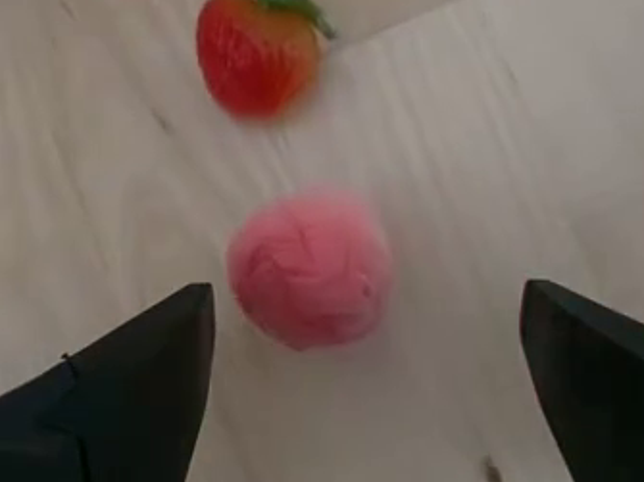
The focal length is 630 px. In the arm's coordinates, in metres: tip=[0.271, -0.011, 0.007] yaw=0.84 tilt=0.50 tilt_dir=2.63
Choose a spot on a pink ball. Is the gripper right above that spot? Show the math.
Pink ball: at (308, 265)
Spot straight below the gripper: (366, 306)
Offset right in the image ≈ -0.009 m
Offset up in the image ≈ 0.008 m
Image right, in the arm's axes = (cos(yaw), sin(yaw)) = (cos(0.84), sin(0.84)) = (0.667, 0.745)
Image up, in the arm's axes = (-sin(yaw), cos(yaw)) = (-0.745, 0.667)
Move = offset right × image right + offset up × image up = -0.009 × (0.667, 0.745) + 0.008 × (-0.745, 0.667) = (-0.012, -0.001) m
Goal = tip + move = (0.271, -0.011) + (-0.012, -0.001) = (0.259, -0.012) m
Length of the move = √((-0.012)² + (-0.001)²) = 0.012 m
Lined up (within 0.02 m)? 0.012 < 0.02, so yes
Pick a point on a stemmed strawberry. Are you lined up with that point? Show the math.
Stemmed strawberry: at (258, 48)
Spot straight below the gripper: (366, 306)
Offset right in the image ≈ -0.020 m
Offset up in the image ≈ 0.048 m
Image right, in the arm's axes = (cos(yaw), sin(yaw)) = (cos(0.84), sin(0.84)) = (0.667, 0.745)
Image up, in the arm's axes = (-sin(yaw), cos(yaw)) = (-0.745, 0.667)
Move = offset right × image right + offset up × image up = -0.020 × (0.667, 0.745) + 0.048 × (-0.745, 0.667) = (-0.049, 0.017) m
Goal = tip + move = (0.271, -0.011) + (-0.049, 0.017) = (0.222, 0.006) m
Length of the move = √((-0.049)² + 0.017²) = 0.052 m
Lined up (within 0.02 m)? 0.052 ≥ 0.02, so no
